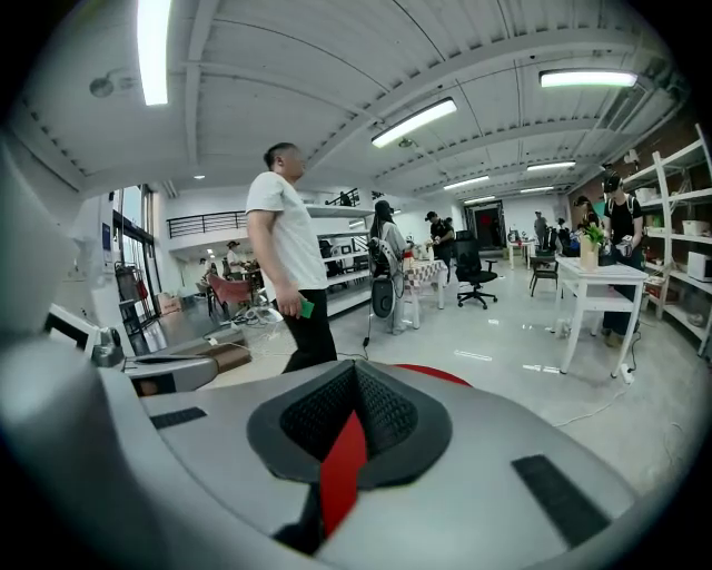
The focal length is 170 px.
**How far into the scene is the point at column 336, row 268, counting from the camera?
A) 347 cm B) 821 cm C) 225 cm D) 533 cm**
A)

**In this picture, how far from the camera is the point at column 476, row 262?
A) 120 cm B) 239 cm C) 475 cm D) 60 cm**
B)

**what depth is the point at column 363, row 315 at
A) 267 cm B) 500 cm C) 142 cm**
A)

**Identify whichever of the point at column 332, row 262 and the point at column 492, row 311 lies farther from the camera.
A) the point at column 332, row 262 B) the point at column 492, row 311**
A)

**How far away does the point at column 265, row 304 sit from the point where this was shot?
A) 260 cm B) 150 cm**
A)

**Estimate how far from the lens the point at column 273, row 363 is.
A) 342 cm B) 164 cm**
B)

